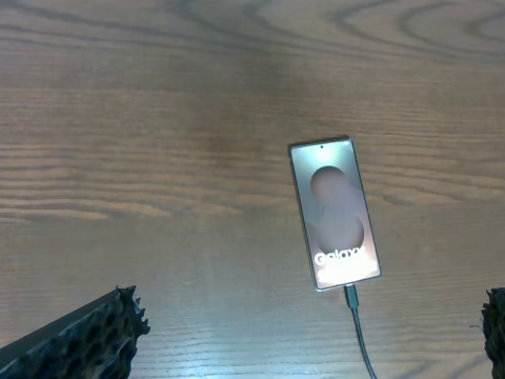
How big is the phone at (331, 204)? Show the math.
Real span: about 16.4 cm
Edges: (318, 140), (348, 283)
Span in the image = sqrt((348 - 318)^2 + (283 - 140)^2) = 146 px
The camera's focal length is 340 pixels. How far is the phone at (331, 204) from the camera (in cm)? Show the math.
Depth = focal length * real span / span in the image = 340 * 16.4 / 146 = 38.2 cm
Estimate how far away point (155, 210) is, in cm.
35.9
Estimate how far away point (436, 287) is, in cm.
40.0
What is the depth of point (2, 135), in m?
0.345
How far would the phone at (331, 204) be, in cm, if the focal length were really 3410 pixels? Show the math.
Depth = focal length * real span / span in the image = 3410 * 16.4 / 146 = 383.0 cm
